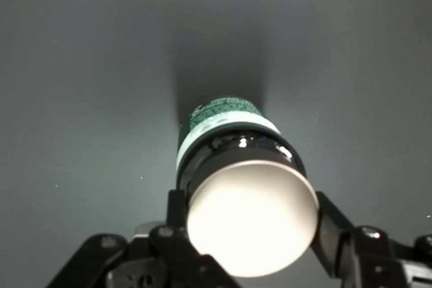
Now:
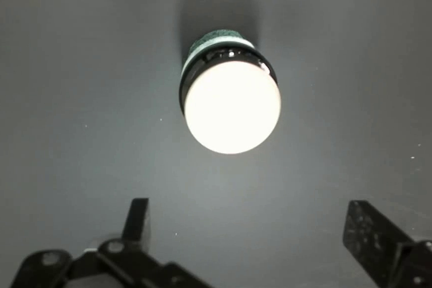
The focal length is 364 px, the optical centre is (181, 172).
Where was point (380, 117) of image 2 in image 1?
[389, 171]
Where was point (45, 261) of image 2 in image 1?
on the gripper
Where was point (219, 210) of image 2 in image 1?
hidden
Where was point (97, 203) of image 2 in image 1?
hidden
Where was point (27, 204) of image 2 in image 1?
out of view
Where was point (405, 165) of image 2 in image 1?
[419, 223]
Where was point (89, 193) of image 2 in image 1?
hidden
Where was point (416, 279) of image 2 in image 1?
on the gripper
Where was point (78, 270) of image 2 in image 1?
on the gripper
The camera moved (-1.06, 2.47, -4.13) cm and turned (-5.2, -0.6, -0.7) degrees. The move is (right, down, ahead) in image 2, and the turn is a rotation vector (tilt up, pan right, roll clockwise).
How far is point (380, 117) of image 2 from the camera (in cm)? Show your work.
Match in image 1: (389, 171)
Lens distortion: small
Corrected for the turn = (389, 171) rotated by (5.2, 0.6, 0.7) degrees = (395, 140)
Shift in y = 140 - 117 = 23 px
Pixels from centre = 140 - 172 = -32 px
Depth = (focal length × move down - pixels from centre × move ahead) / shift = (364 × 2.47 - (-32) × (-4.13)) / 23 = (899.08 - 132.16) / 23 = 766.92 / 23 = 33.3 cm
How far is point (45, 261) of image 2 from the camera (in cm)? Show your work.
Match in image 1: it moves with the camera, so can't triangulate
Depth ≈ 10.3 cm
